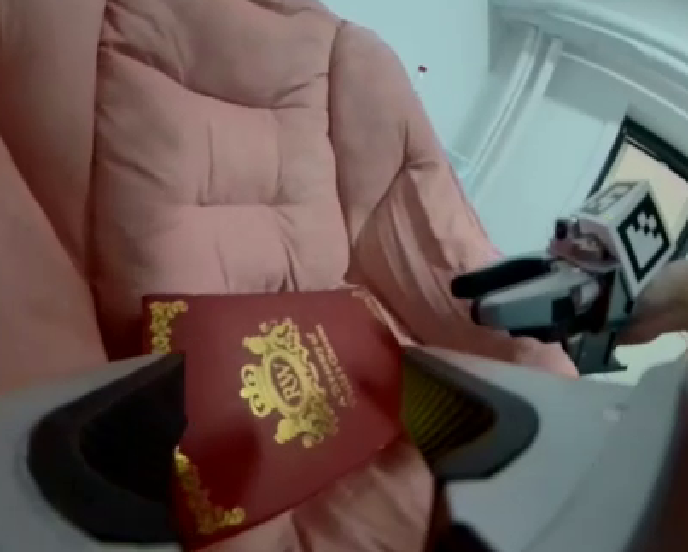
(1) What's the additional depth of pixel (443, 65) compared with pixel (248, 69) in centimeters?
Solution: approx. 119.8 cm
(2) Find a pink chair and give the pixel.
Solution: (207, 135)
